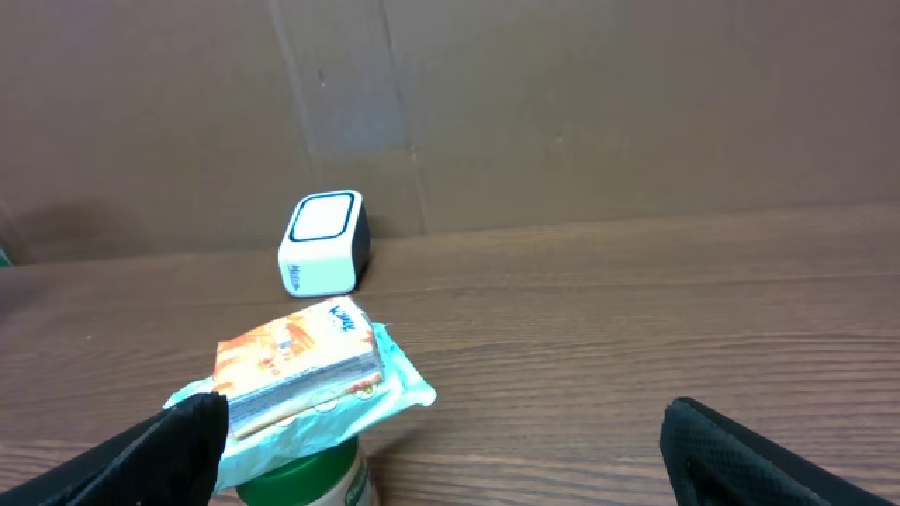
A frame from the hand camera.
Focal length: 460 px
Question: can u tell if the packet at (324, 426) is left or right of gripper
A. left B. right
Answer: A

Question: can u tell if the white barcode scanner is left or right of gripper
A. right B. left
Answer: B

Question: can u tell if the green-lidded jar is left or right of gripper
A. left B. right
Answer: A

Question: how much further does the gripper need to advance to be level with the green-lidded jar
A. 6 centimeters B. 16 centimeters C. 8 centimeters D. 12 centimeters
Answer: C

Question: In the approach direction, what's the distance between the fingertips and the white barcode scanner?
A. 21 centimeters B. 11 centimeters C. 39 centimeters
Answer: C

